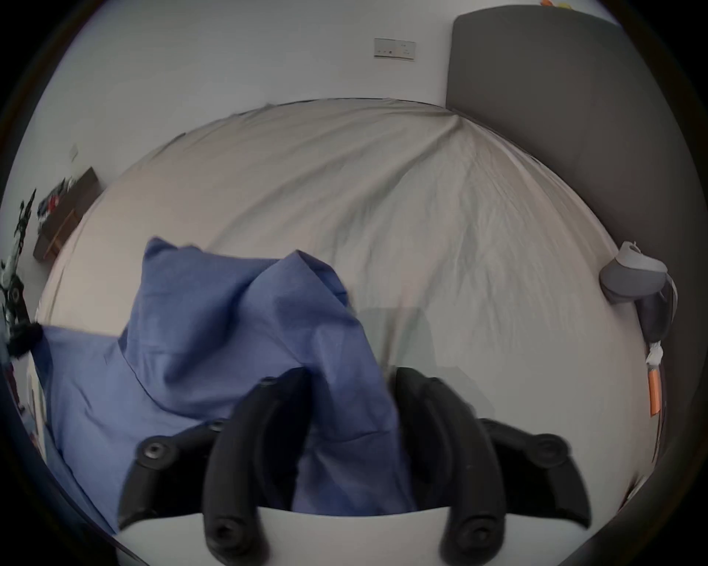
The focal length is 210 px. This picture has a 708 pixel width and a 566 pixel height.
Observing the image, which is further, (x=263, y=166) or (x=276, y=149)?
(x=276, y=149)

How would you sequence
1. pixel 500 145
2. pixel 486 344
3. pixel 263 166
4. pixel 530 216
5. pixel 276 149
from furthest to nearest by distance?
pixel 500 145 → pixel 276 149 → pixel 263 166 → pixel 530 216 → pixel 486 344

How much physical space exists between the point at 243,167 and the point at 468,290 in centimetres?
28.1

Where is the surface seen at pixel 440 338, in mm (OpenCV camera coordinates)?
(48, 30, 107)

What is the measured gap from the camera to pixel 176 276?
0.428 ft

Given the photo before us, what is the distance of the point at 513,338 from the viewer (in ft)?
0.337

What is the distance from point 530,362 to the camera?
0.094 meters

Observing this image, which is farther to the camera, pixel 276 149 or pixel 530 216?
pixel 276 149

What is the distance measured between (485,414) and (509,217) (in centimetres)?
17.5

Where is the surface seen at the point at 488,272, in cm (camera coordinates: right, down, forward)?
(9.5, -0.7, 12.8)

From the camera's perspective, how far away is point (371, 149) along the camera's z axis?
223mm

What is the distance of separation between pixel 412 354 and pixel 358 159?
0.674 feet

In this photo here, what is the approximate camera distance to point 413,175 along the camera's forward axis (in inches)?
7.49

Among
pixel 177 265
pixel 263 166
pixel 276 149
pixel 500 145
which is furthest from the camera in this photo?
pixel 500 145

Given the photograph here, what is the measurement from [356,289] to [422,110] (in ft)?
1.665

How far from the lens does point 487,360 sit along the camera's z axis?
0.323ft

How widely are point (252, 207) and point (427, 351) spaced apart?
0.598 feet

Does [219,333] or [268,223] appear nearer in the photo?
[219,333]

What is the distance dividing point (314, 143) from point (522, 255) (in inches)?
10.86

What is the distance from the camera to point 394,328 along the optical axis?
4.39 inches

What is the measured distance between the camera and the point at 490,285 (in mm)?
123

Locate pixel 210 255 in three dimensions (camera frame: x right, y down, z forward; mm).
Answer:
(-116, -22, 143)

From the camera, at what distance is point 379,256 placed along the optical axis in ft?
0.447
